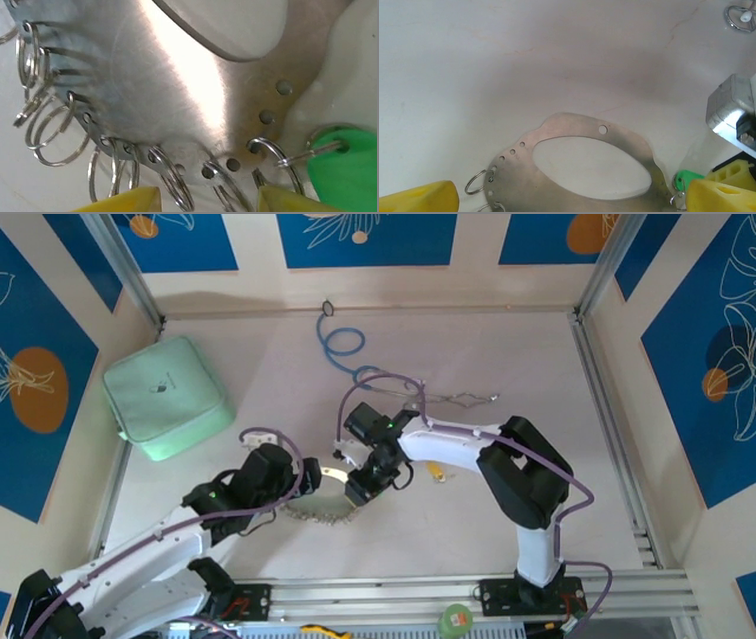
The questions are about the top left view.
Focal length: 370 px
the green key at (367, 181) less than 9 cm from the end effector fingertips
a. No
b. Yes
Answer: b
